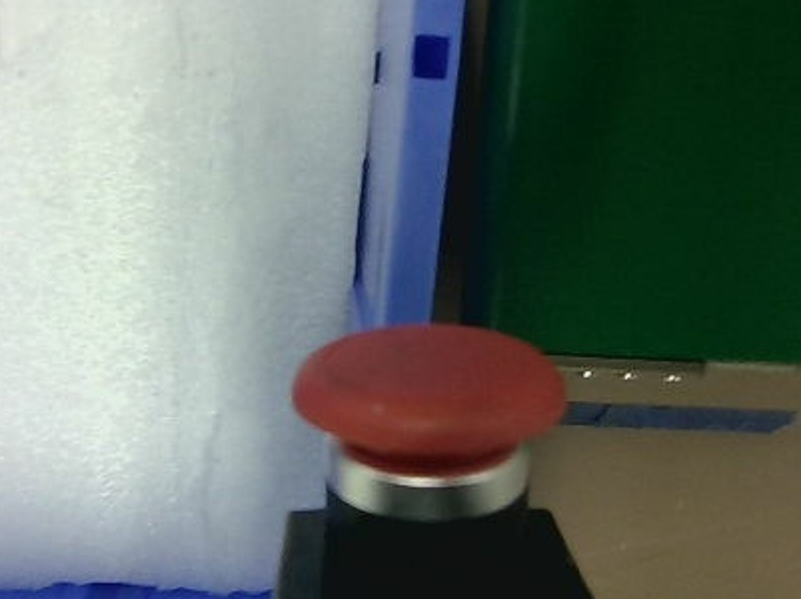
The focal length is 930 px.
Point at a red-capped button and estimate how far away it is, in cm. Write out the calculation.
Pixel: (434, 400)
Edge pixels: (294, 398), (564, 398)
Apparent span = 564 − 294 = 270 px
True span ≈ 4.0 cm
Distance = focal length × true span ÷ apparent span = 930 × 4.0 ÷ 270 = 13.8 cm
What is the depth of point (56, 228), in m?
0.34
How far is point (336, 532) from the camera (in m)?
0.14
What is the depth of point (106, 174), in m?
0.34
